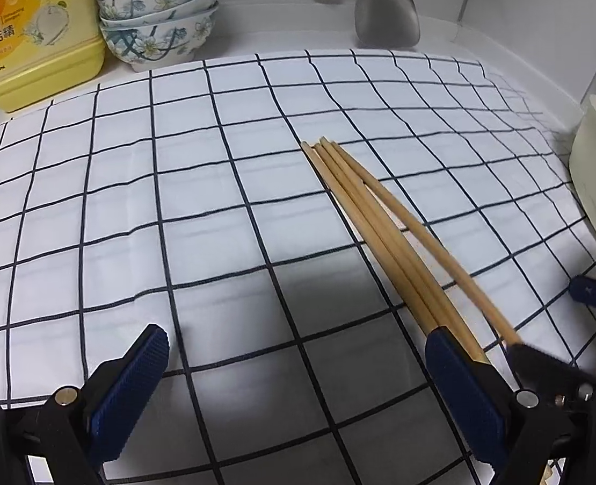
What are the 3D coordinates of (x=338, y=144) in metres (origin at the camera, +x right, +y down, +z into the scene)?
(0.027, -0.065, 0.211)

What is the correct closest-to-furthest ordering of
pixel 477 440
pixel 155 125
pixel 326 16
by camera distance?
pixel 477 440, pixel 155 125, pixel 326 16

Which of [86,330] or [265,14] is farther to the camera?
[265,14]

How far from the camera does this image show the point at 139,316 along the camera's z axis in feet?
0.423

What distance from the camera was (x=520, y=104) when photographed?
1.042 ft

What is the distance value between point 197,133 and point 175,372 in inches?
6.06

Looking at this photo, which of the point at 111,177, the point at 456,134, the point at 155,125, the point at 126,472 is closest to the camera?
the point at 126,472

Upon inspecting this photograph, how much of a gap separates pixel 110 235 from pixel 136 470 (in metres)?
0.114

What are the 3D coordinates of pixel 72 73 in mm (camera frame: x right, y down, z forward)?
(-218, -161, 231)

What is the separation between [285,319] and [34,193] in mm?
179

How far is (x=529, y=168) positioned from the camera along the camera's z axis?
0.234 m

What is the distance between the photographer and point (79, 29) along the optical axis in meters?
0.204

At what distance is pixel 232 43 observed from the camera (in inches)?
12.59

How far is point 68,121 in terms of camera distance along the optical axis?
0.640ft

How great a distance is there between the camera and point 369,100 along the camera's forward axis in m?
0.255

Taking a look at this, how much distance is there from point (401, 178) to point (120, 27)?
25.7 cm

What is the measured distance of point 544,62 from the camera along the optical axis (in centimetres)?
32.9

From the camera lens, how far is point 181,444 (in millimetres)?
100

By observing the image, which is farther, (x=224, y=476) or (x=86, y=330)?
(x=86, y=330)

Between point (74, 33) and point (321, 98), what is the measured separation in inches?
9.41

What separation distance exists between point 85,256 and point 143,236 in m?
0.033

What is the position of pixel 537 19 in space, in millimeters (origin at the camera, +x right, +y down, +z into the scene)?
(355, -327, 304)

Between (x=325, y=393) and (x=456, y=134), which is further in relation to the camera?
(x=456, y=134)
